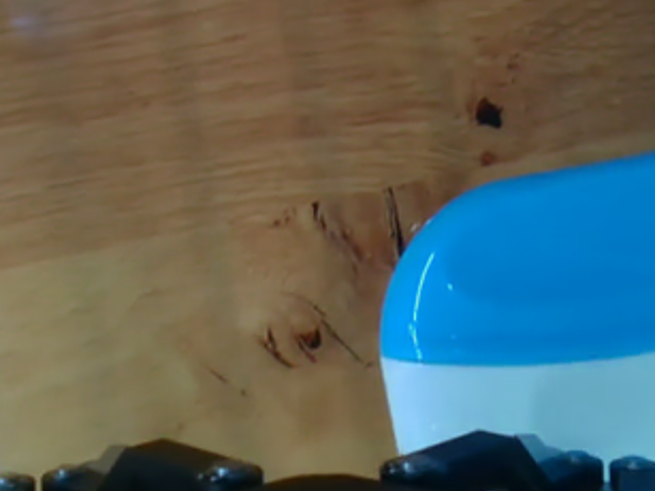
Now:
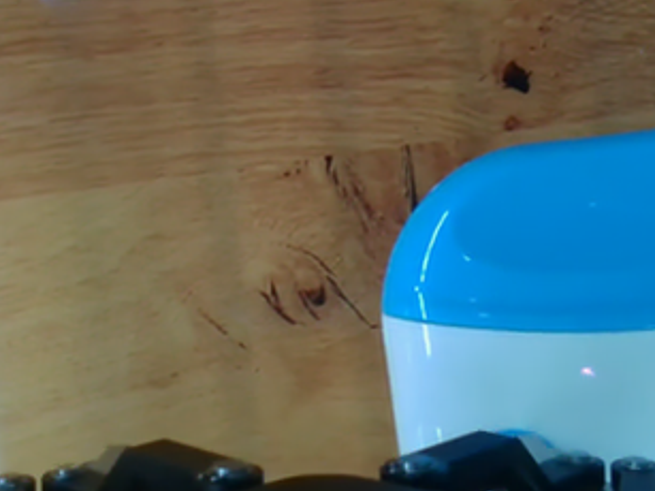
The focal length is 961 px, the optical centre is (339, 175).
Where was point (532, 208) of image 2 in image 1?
[514, 240]
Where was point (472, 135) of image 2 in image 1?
[451, 172]
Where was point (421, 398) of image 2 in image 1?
[422, 430]
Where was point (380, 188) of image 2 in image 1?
[367, 230]
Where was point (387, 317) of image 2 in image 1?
[384, 355]
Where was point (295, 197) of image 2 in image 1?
[286, 245]
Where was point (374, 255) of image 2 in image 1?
[365, 295]
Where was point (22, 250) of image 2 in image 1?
[25, 315]
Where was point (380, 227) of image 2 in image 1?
[370, 268]
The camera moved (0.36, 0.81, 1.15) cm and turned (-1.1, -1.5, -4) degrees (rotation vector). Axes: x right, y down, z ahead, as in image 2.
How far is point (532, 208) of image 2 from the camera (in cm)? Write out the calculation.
In image 1: (514, 240)
Lens distortion: small
With the camera's turn undone = (514, 240) rotated by (1.1, 1.5, 4) degrees = (536, 235)
Shift in y = 235 - 208 = 27 px
Pixels from centre = 235 - 175 = 60 px
Depth = (focal length * move down - pixels from centre * move ahead) / shift = (961 * 0.81 - 60 * 1.15) / 27 = (778.41 - 69) / 27 = 709.41 / 27 = 26.3 cm
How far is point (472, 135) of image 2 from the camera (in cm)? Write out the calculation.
In image 1: (451, 172)
Lens distortion: small
With the camera's turn undone = (451, 172) rotated by (1.1, 1.5, 4) degrees = (477, 162)
Shift in y = 162 - 135 = 27 px
Pixels from centre = 162 - 175 = -13 px
Depth = (focal length * move down - pixels from centre * move ahead) / shift = (961 * 0.81 - (-13) * 1.15) / 27 = (778.41 - (-14.95)) / 27 = 793.36 / 27 = 29.4 cm
